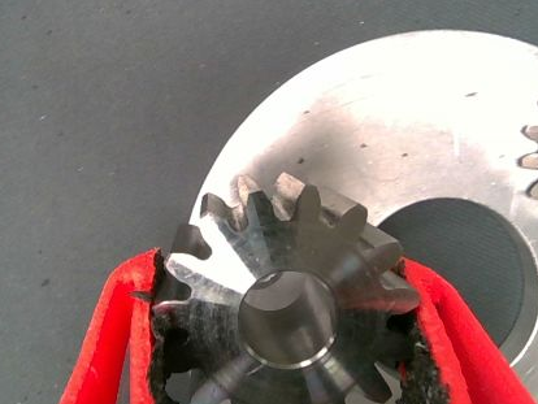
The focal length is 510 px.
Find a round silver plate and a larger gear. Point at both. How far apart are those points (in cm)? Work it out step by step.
Round silver plate: pixel (404, 120), depth ≈ 13.2 cm
Larger gear: pixel (283, 250), depth ≈ 7.7 cm
Offset in the image plane ≈ 4.4 cm
Depth offset = 13.2 - 7.7 = 5.5 cm
Straight-line distance = sqrt(offset in the image plane^2 + depth offset^2) = sqrt(4.4^2 + 5.5^2) = 7.0 cm
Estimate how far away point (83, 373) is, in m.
0.068
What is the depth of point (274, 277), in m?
0.078
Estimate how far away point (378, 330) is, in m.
0.077
